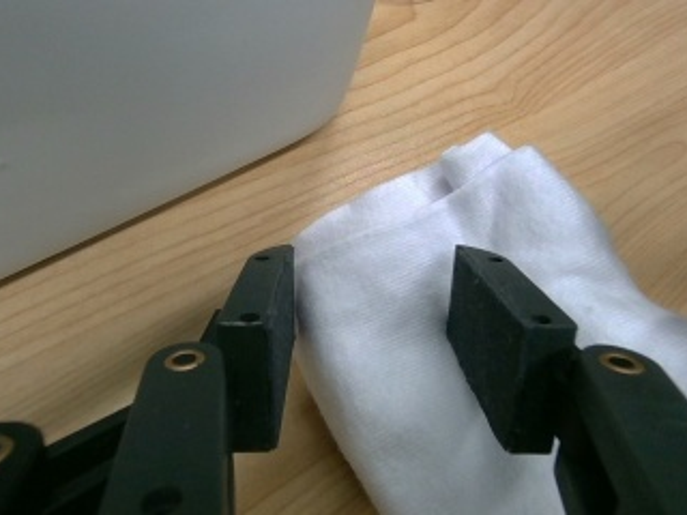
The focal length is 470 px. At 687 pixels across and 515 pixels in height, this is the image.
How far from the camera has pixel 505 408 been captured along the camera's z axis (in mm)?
85

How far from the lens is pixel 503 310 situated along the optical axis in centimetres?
8.6

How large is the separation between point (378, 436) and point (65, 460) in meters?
0.08

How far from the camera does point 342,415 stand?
0.415 ft

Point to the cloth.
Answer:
(518,215)

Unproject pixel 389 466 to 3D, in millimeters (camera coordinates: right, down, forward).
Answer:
(12, 54, 121)

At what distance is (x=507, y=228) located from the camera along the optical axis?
0.566 ft

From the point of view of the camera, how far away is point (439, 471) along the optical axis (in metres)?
0.12

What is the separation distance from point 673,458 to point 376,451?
7.8 centimetres

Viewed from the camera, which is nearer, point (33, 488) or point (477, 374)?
point (33, 488)

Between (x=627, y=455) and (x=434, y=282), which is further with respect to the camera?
(x=434, y=282)

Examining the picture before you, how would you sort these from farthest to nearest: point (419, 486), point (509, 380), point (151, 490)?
1. point (419, 486)
2. point (509, 380)
3. point (151, 490)

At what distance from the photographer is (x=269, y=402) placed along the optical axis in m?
0.08

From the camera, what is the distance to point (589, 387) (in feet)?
0.23

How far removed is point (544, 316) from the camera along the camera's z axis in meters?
0.08

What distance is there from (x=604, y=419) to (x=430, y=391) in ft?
0.23

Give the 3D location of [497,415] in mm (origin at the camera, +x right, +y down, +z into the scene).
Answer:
(29, 30, 88)
